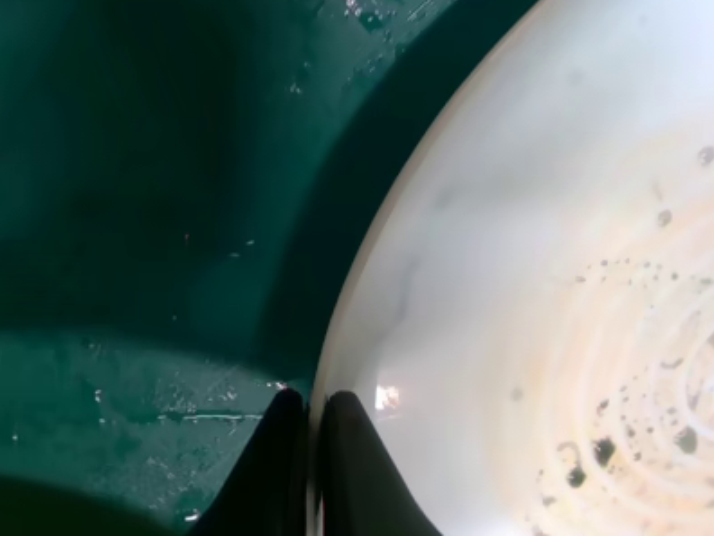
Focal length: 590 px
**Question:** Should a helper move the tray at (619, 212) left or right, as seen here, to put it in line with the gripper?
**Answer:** left

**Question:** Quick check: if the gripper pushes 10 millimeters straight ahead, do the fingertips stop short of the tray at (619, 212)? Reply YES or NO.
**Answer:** YES

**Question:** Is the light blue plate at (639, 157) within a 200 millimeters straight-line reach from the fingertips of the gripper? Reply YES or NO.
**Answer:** YES

